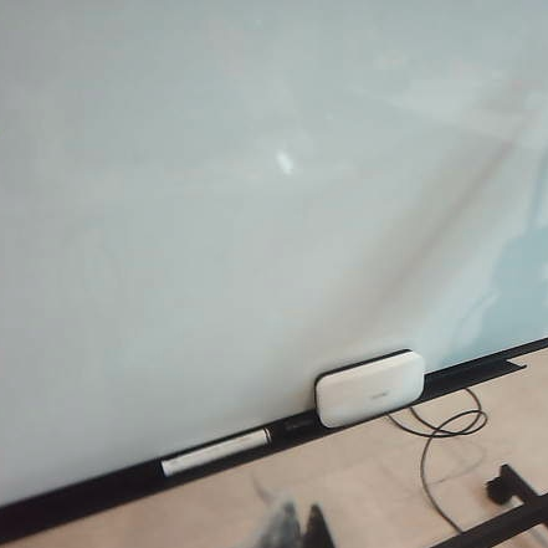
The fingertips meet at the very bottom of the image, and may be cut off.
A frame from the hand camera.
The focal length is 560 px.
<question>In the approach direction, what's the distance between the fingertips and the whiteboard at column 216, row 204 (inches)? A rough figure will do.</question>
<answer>Estimated 15 inches.</answer>
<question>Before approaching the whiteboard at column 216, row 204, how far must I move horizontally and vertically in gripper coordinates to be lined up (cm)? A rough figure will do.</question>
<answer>Move 11 centimeters to the left and 8 centimeters down.</answer>
